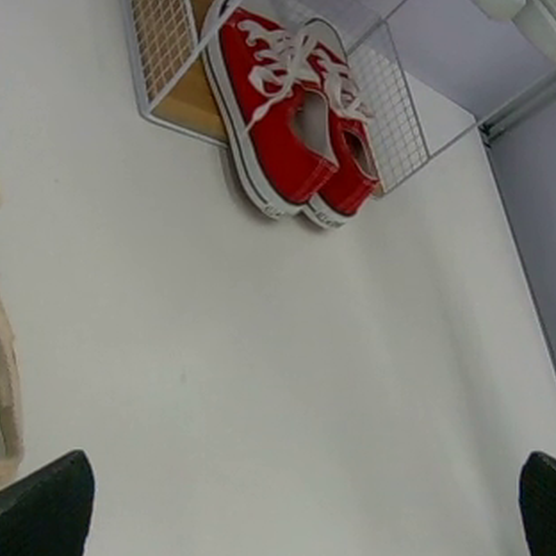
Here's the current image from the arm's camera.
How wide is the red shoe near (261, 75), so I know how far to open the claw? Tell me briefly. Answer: The true width of the red shoe near (261, 75) is 9.0 centimetres.
